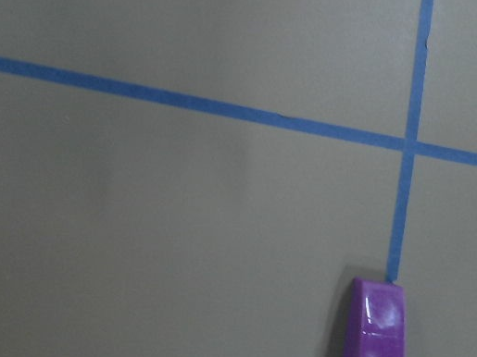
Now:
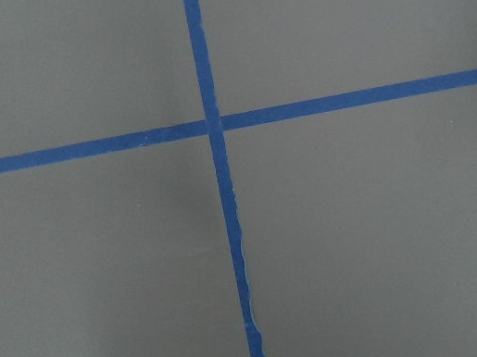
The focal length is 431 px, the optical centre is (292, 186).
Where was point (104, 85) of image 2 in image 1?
out of view
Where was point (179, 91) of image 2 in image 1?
out of view
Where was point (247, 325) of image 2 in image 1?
out of view
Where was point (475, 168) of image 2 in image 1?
[79, 173]
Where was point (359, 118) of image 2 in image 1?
out of view
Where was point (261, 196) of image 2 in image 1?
out of view
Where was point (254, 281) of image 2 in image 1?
out of view
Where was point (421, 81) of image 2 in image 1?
[59, 73]
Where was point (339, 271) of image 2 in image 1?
out of view
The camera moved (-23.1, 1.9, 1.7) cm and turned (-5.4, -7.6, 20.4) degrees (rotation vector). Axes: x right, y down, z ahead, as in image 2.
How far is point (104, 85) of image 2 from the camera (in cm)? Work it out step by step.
In image 1: out of view, so can't triangulate
Depth ≈ 29.1 cm
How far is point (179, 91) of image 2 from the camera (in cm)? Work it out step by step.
In image 1: out of view, so can't triangulate
Depth ≈ 29.1 cm
